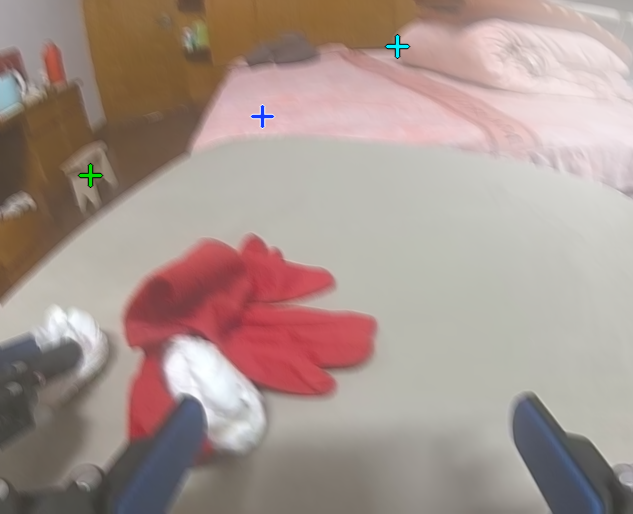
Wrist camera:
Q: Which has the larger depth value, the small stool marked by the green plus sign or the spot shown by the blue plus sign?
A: small stool marked by the green plus sign
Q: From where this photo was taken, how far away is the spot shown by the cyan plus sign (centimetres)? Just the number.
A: 133.5
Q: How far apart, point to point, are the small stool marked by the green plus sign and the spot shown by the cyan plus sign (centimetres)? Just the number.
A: 162.4
